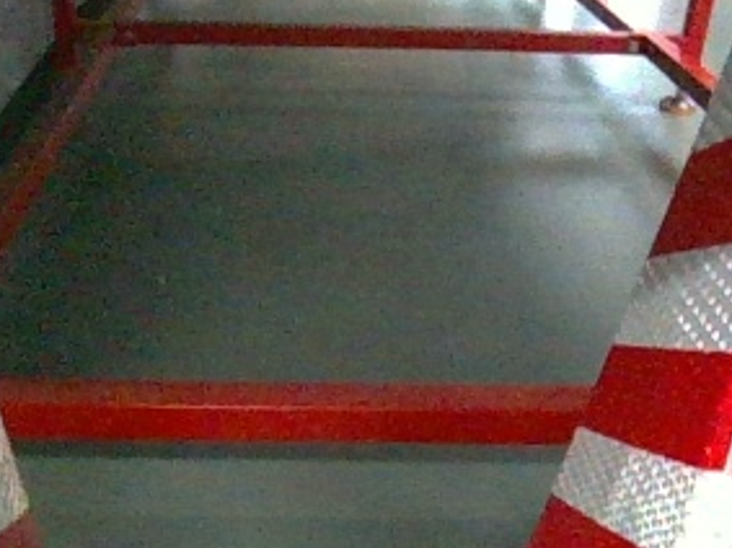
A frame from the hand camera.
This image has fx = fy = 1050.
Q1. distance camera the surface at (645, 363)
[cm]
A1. Roughly 60.5 cm

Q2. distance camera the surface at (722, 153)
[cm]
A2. Roughly 55.4 cm

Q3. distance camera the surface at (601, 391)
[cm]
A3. Roughly 64.9 cm

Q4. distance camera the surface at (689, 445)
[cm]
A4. Roughly 55.5 cm

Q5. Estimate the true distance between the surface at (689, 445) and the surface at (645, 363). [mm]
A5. Roughly 65 mm

